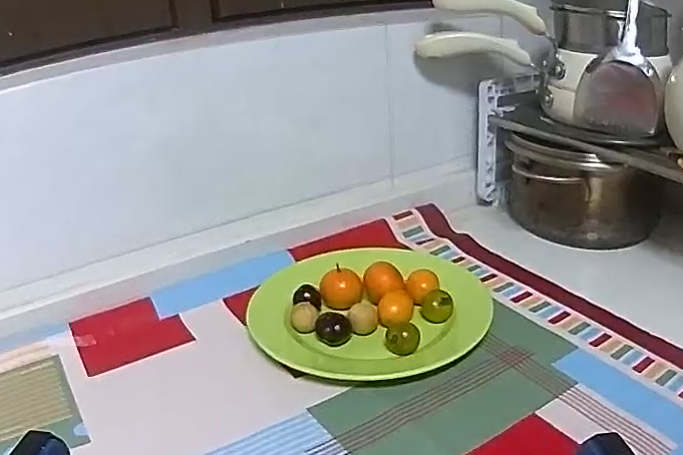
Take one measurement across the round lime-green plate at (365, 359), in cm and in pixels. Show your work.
Physical size ≈ 22.3 cm
Edge pixels: (246, 324), (494, 305)
Size in pixels = sqrt((494 - 246)^2 + (324 - 305)^2) = 249 px
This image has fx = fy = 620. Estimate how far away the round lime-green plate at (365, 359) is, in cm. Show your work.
Depth = focal length * physical size / size in pixels = 620 * 22.3 / 249 = 55.5 cm
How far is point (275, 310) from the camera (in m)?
0.570
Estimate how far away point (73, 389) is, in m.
0.500
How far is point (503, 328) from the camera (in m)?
0.540
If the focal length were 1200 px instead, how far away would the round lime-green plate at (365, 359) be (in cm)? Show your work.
Depth = focal length * physical size / size in pixels = 1200 * 22.3 / 249 = 107.5 cm
